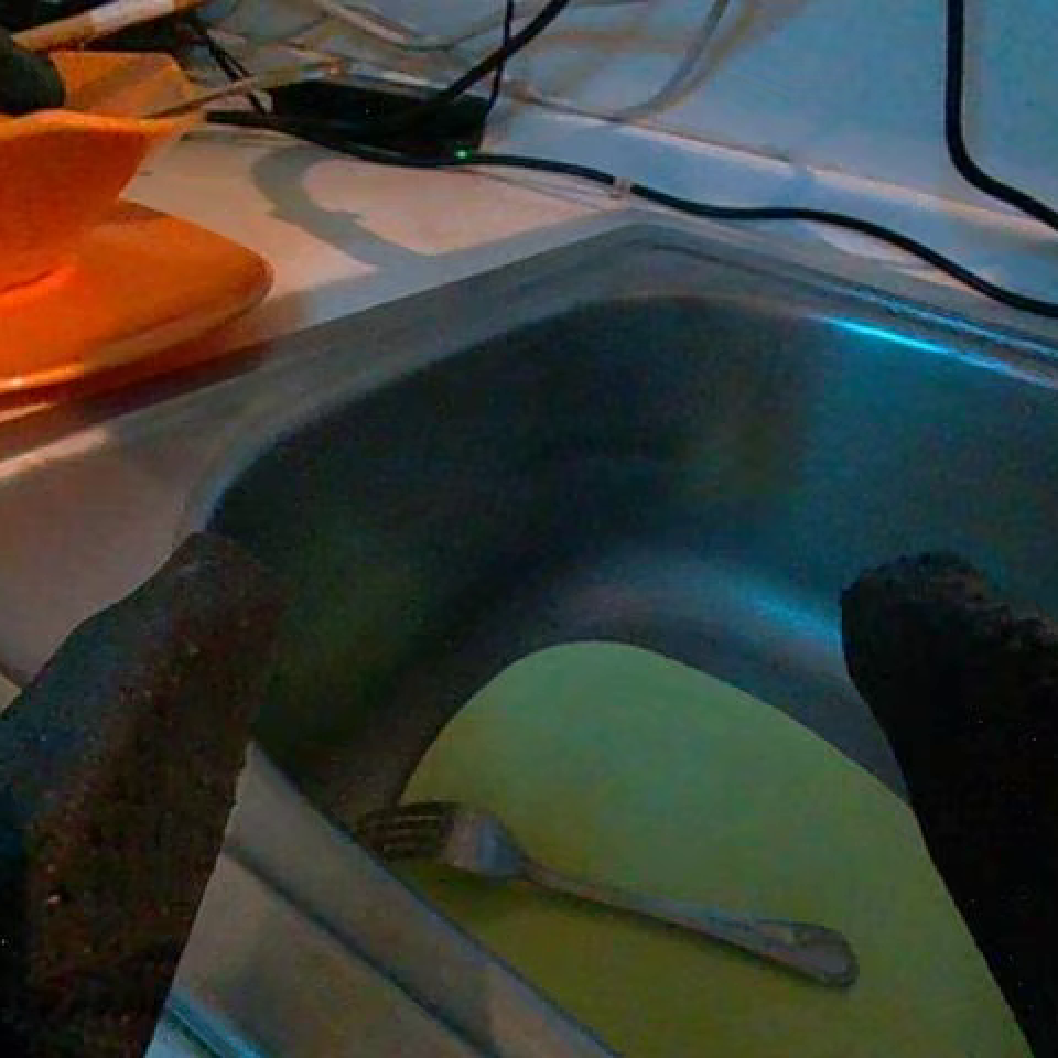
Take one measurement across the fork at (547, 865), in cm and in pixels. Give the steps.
True size: about 17.1 cm
Edges: (374, 815), (854, 955)
Apparent size = sqrt((854 - 374)^2 + (955 - 815)^2) = 500 px
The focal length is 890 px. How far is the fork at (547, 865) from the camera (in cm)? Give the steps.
Depth = focal length * true size / apparent size = 890 * 17.1 / 500 = 30.4 cm
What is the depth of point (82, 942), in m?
0.06
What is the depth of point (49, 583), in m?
0.18
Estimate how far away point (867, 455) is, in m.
0.41
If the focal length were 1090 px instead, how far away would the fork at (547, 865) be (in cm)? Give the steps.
Depth = focal length * true size / apparent size = 1090 * 17.1 / 500 = 37.3 cm
